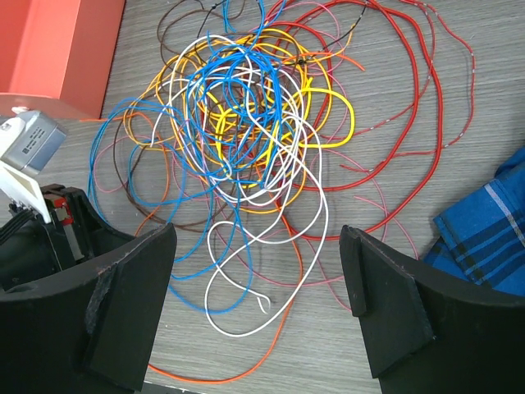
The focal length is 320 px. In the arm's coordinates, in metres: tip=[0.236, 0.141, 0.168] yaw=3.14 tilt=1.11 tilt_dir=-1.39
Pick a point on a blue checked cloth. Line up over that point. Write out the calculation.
Blue checked cloth: at (480, 245)
Where the gripper would land: (318, 248)
Error right in the picture ≈ 0.121 m
Error up in the picture ≈ -0.001 m
Picture right, in the arm's axes = (cos(yaw), sin(yaw)) = (cos(3.14), sin(3.14)) = (-1.000, 0.002)
Picture up, in the arm's axes = (-sin(yaw), cos(yaw)) = (-0.002, -1.000)
Move = error right * picture right + error up * picture up = 0.121 * (-1.000, 0.002) + (-0.001) * (-0.002, -1.000) = (-0.121, 0.001) m
Target = tip + move = (0.236, 0.141) + (-0.121, 0.001) = (0.115, 0.142) m
Length of the move = sqrt((-0.121)^2 + 0.001^2) = 0.121 m
Lined up before moving (within 0.02 m)? 0.121 >= 0.02, so no
